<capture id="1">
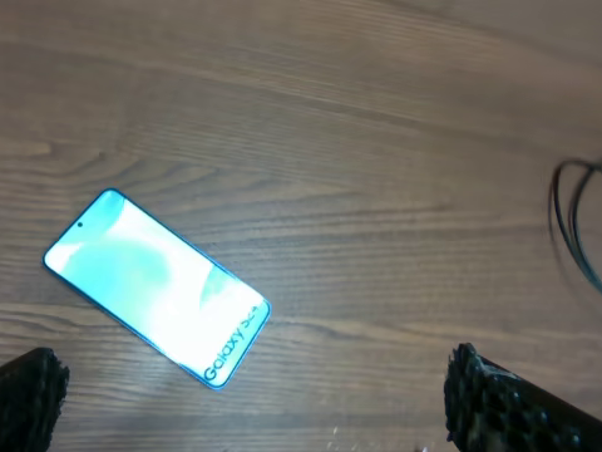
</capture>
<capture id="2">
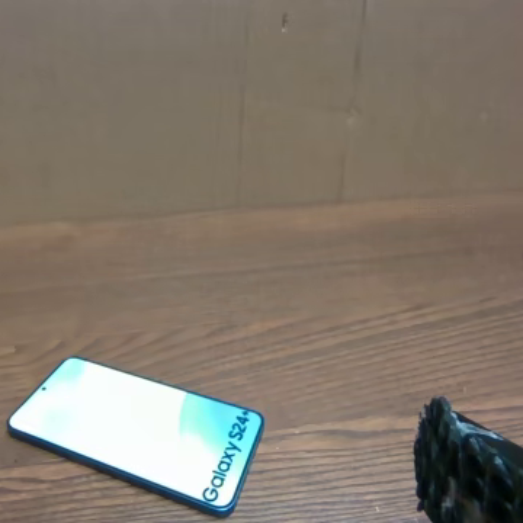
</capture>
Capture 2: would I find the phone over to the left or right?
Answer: left
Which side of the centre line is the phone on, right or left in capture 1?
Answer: left
